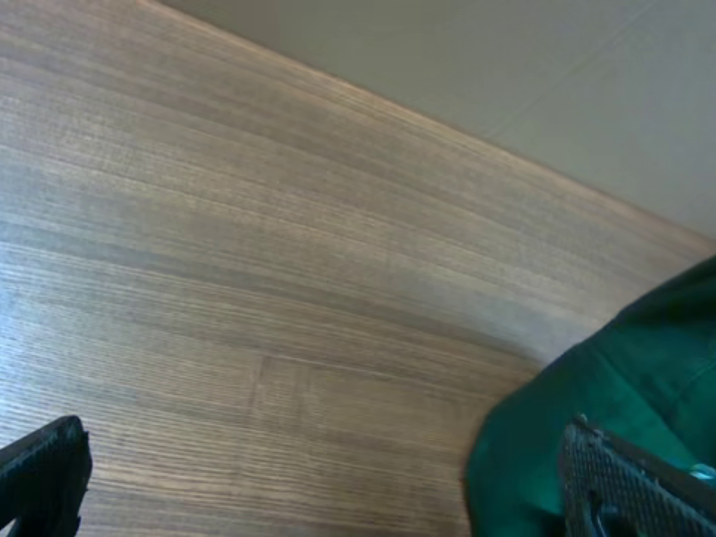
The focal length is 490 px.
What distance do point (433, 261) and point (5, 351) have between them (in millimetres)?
331

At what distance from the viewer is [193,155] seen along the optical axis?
0.377 m

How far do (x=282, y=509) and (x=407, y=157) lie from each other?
12.83 inches

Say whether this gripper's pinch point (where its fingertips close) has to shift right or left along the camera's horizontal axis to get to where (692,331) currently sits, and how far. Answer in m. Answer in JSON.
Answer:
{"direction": "right", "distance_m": 0.172}

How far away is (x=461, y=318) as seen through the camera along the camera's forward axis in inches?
17.12

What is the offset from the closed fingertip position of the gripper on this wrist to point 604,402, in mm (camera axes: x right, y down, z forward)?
(141, 39, 175)

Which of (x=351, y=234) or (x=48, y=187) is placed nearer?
(x=48, y=187)

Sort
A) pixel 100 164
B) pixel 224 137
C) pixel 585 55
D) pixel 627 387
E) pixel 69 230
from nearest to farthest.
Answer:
pixel 627 387 < pixel 69 230 < pixel 100 164 < pixel 224 137 < pixel 585 55

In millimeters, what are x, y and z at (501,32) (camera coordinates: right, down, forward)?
(119, -196, 408)

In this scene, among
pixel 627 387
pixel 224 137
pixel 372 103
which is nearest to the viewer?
pixel 627 387

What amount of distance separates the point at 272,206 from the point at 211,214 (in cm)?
5.1

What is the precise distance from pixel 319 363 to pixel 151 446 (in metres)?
0.129

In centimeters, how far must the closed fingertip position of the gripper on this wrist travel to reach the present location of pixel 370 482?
28.2

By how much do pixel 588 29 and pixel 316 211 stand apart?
0.862ft

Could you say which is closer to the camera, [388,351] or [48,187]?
[48,187]

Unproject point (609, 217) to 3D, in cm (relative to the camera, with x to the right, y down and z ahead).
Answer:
(29.0, -6.0, 57.8)

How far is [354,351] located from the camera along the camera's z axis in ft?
1.243

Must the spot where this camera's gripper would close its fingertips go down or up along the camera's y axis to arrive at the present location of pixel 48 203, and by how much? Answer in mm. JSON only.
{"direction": "up", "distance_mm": 79}

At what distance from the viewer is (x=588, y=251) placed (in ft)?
1.776

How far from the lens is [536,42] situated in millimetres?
414

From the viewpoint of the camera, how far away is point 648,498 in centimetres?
7.2

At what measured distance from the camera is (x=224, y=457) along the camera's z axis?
0.312m

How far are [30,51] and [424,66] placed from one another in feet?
1.065

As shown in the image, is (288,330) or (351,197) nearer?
(288,330)

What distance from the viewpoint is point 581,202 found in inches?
22.24

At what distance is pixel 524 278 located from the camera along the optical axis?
19.14 inches

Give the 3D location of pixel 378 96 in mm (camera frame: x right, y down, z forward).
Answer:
(19, -172, 485)
